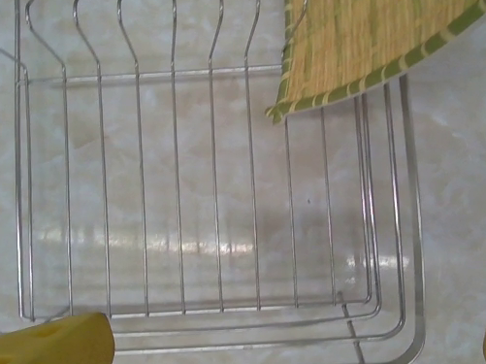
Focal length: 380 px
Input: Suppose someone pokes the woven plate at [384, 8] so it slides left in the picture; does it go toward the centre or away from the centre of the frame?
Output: toward the centre
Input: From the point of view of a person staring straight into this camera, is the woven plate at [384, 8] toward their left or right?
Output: left
